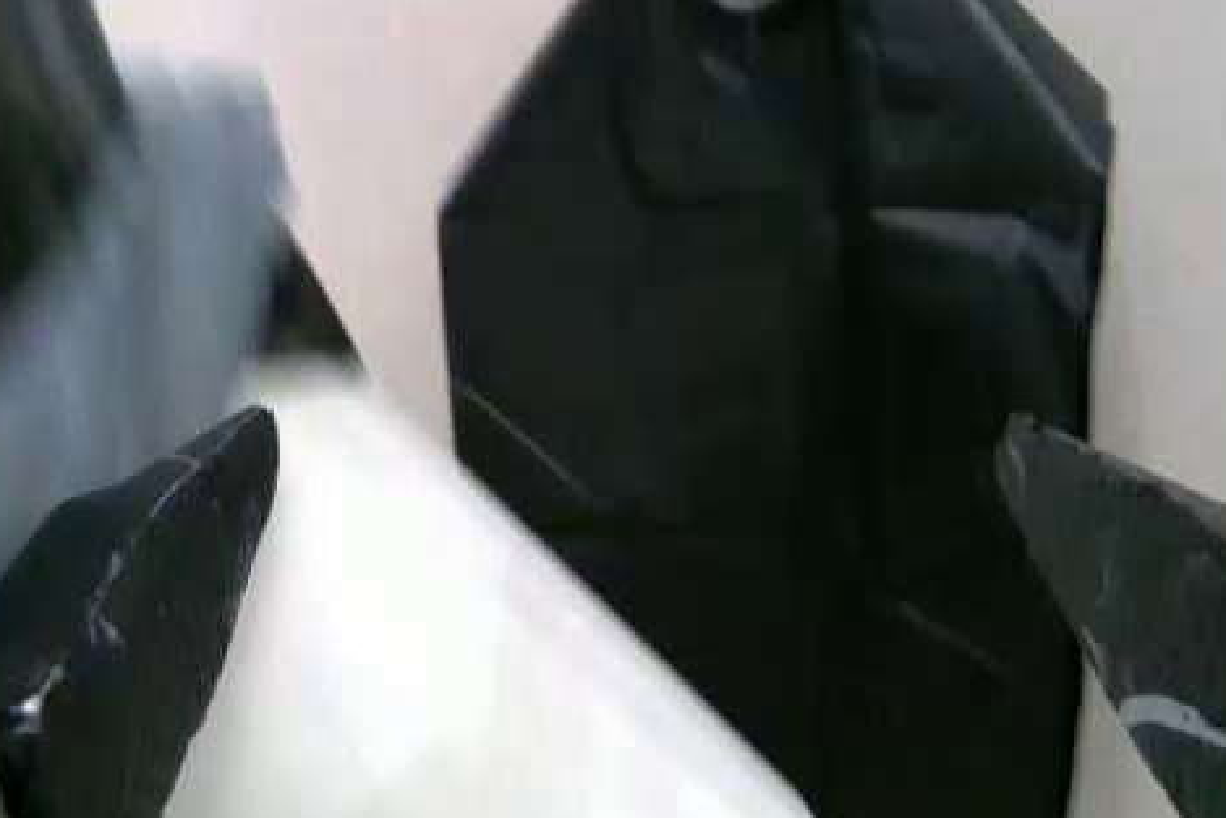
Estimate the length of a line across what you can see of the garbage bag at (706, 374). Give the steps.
Real span ≈ 27.2 cm
Edges: (450, 359), (1087, 398)
Span in the image = √((1087 - 450)² + (398 - 359)²) = 638 px
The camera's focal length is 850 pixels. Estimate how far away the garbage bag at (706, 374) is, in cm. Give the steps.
Distance = focal length · real span / span in the image = 850 · 27.2 / 638 = 36.2 cm
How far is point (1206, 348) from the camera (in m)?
0.290
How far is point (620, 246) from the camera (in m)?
0.405
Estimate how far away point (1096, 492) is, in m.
0.097
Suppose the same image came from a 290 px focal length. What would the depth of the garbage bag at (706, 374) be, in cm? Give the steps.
Distance = focal length · real span / span in the image = 290 · 27.2 / 638 = 12.4 cm
